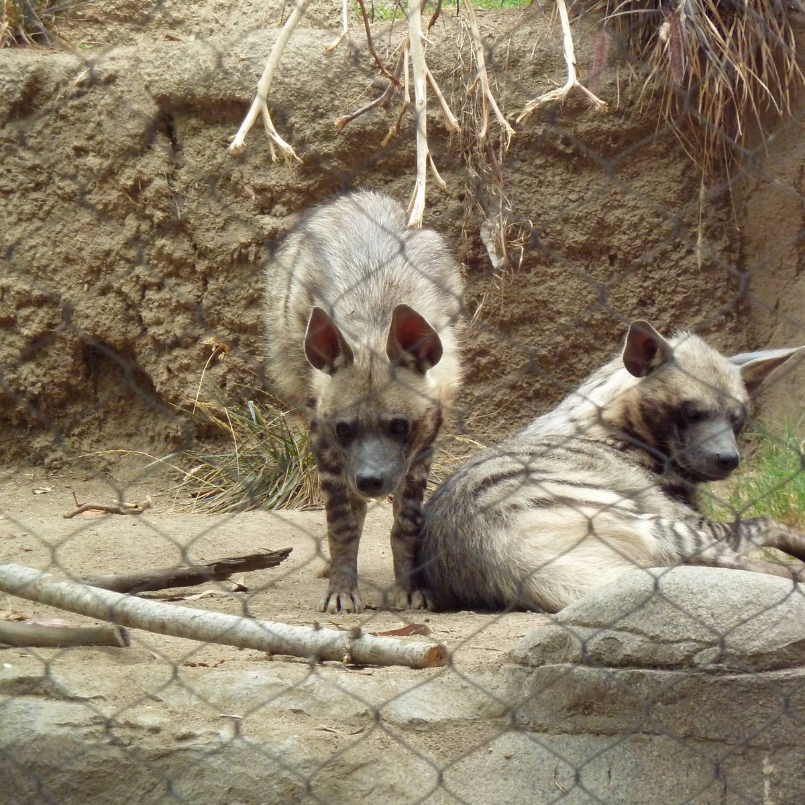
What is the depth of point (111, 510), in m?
9.48
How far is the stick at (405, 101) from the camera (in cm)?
980.0
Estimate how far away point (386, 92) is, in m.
9.77
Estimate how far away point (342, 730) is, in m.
6.64
